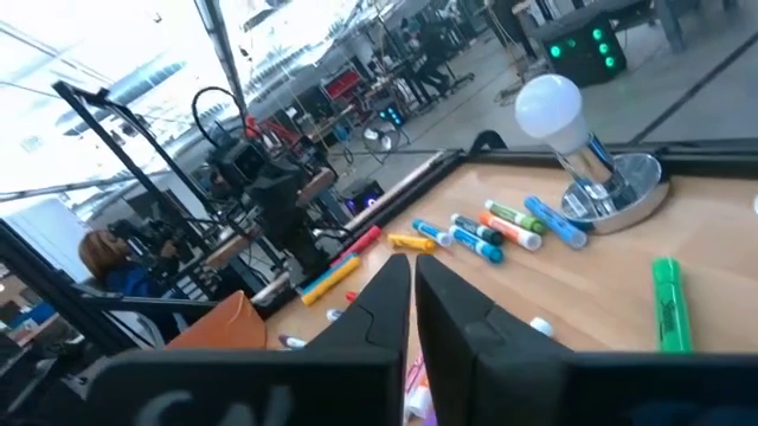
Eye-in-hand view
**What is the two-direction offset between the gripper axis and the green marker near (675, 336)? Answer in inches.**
6.5 to the right; 3.6 down

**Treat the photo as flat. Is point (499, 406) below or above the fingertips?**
below

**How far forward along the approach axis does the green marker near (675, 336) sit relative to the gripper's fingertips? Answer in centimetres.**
8.9

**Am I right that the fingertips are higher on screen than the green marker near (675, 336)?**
yes

